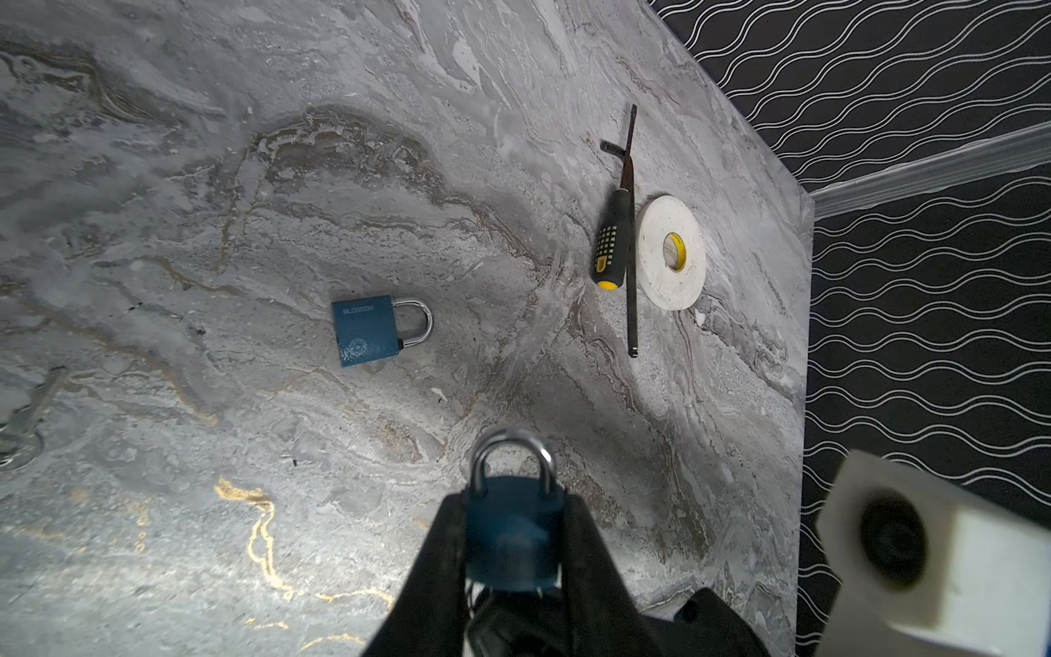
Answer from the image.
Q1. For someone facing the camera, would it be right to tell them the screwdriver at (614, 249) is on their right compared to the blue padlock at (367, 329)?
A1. no

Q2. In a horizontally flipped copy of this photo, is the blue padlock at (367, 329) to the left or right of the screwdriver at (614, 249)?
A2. right

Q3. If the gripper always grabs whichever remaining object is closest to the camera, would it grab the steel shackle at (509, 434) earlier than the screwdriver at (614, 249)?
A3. yes

